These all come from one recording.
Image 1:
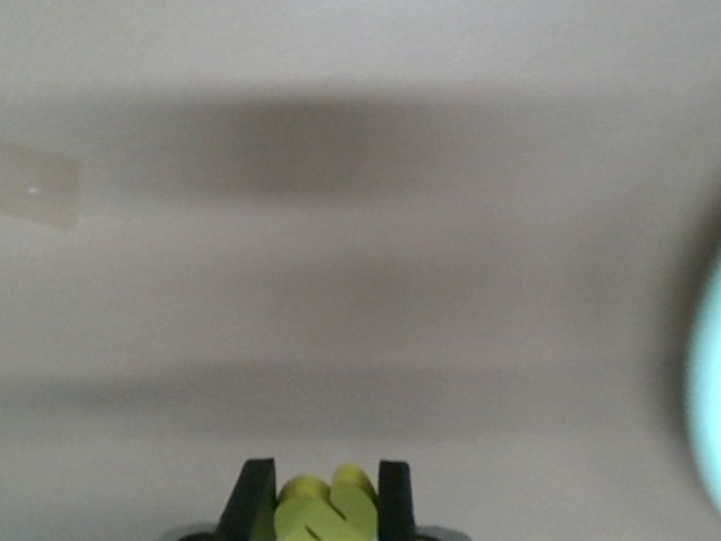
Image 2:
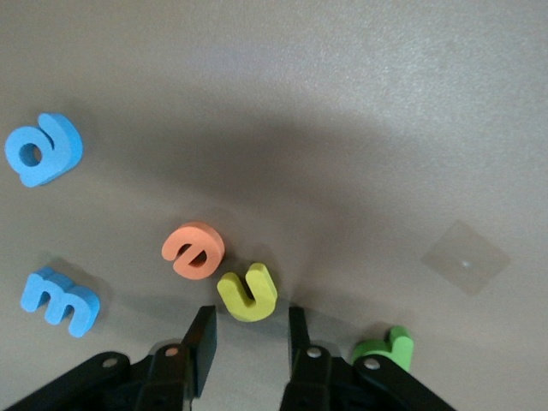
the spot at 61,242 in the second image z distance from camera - 16.1 centimetres
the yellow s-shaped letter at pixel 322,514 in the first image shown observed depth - 15.5 centimetres
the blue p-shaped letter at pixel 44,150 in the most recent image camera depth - 13.9 centimetres
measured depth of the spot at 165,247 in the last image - 14.5 centimetres
